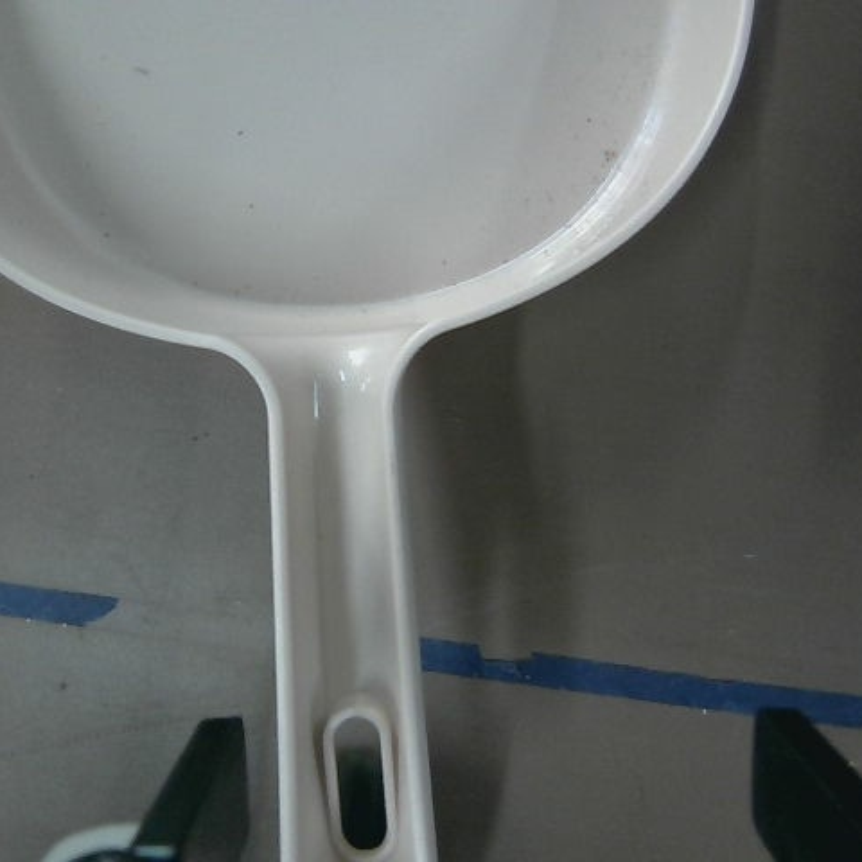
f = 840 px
Estimate the distance between the camera and the handle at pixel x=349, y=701. I'd say 17.8 cm.
Quick one: lateral offset from the jaws to the handle? From here, 2.9 cm to the left.
